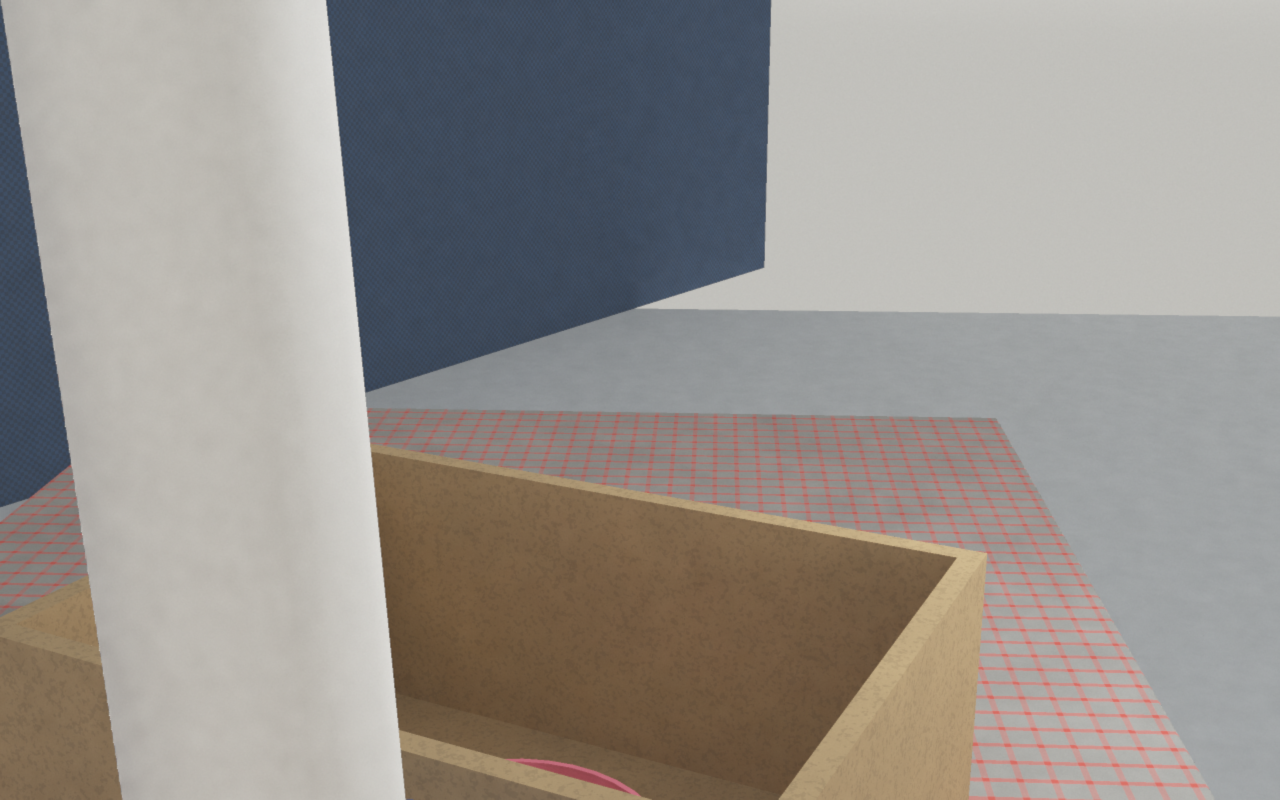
Query: What is the direct line distance between the spot at (779, 354) and the spot at (664, 201) in m?
Result: 0.89 metres
Query: Estimate how far from the lens the spot at (98, 790) is. (in m)
Result: 0.68 metres
Query: Tell me: the spot at (950, 795) or the spot at (506, 316), which is nearer the camera?
Result: the spot at (950, 795)
Query: The spot at (664, 201) is how far from the camera in m?
Result: 5.26 metres
Query: Is the spot at (875, 615) farther from the camera than the spot at (429, 117), or is it the other way around?
Result: the spot at (429, 117)
Query: camera to the spot at (779, 354) distance pls
(in m)
Result: 4.66 metres
